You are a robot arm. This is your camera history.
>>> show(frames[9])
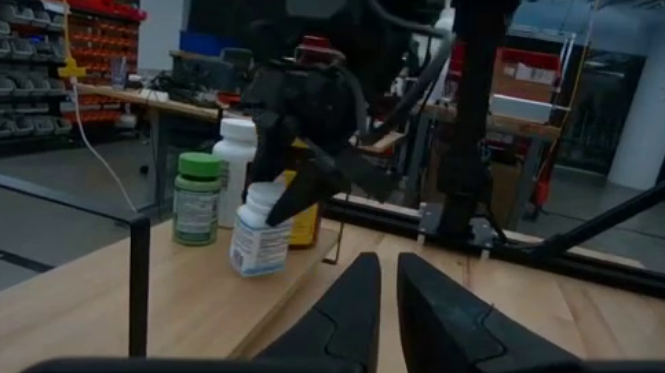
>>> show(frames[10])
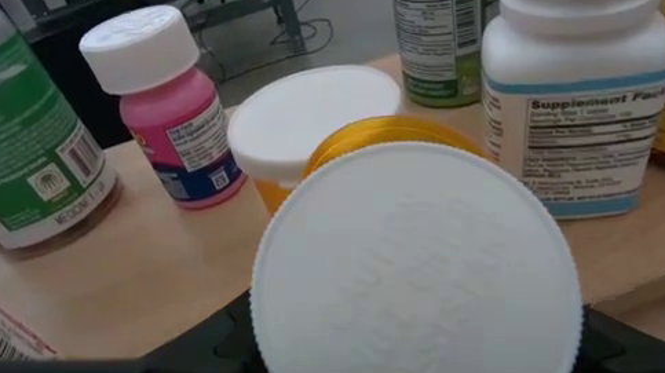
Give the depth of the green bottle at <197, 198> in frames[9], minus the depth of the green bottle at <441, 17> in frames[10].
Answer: 28.3 cm
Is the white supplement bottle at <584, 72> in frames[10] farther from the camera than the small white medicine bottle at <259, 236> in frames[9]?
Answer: no
